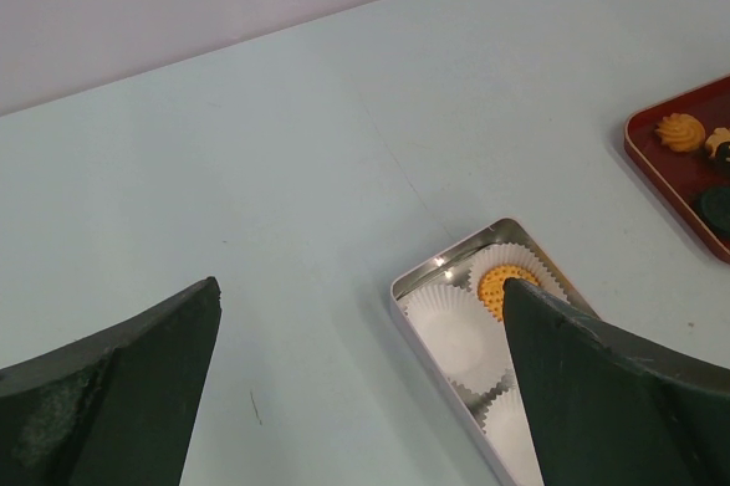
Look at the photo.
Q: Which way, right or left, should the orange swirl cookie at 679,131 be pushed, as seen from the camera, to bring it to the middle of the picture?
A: left
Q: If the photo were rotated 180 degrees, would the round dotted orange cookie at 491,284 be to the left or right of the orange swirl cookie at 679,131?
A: right
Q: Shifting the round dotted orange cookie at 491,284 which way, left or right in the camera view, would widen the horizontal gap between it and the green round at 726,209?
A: left
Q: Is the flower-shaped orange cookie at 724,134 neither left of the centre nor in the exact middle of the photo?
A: yes
